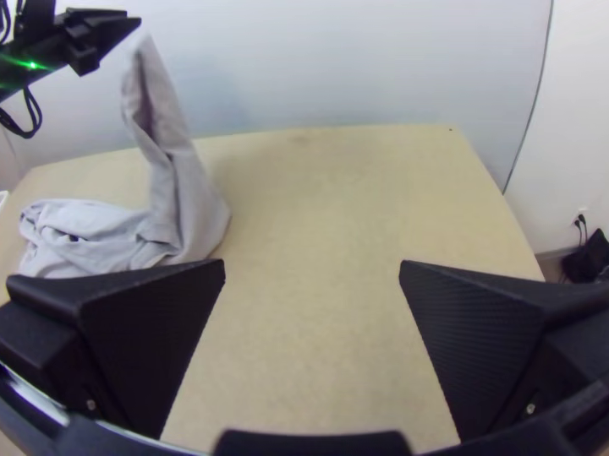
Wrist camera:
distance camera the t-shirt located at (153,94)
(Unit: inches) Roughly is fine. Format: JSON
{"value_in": 10}

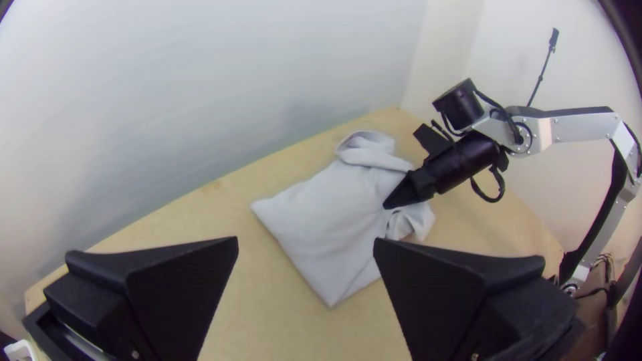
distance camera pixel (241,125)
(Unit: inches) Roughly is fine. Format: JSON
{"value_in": 21}

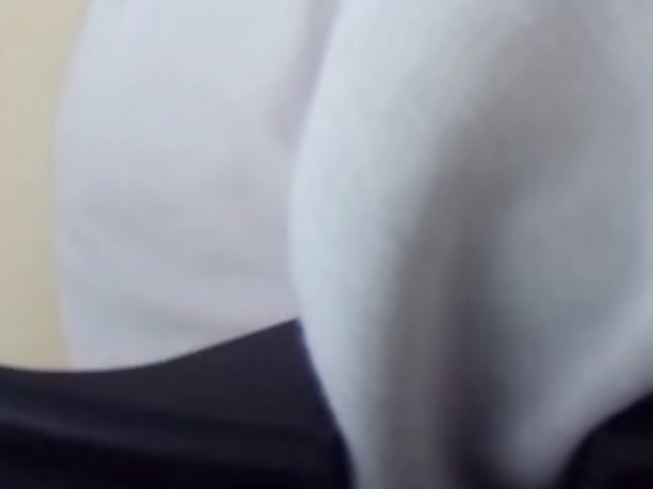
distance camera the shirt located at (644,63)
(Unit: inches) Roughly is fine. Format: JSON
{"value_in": 2}

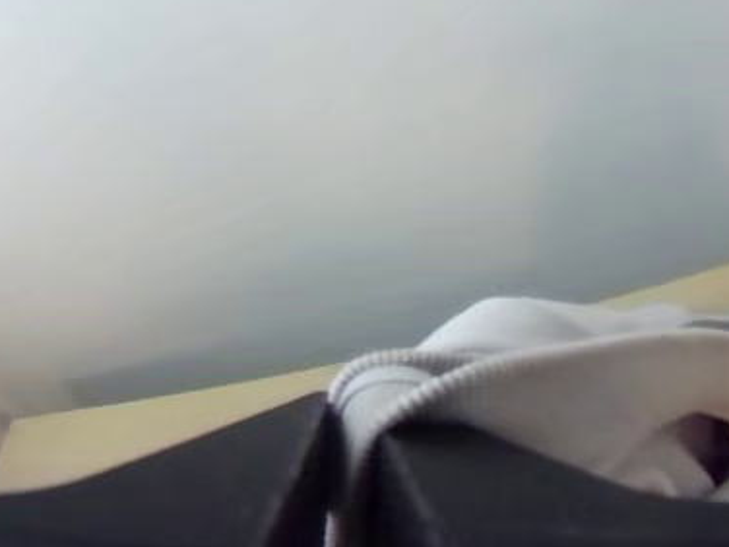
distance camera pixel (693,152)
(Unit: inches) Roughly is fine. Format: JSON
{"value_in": 20}

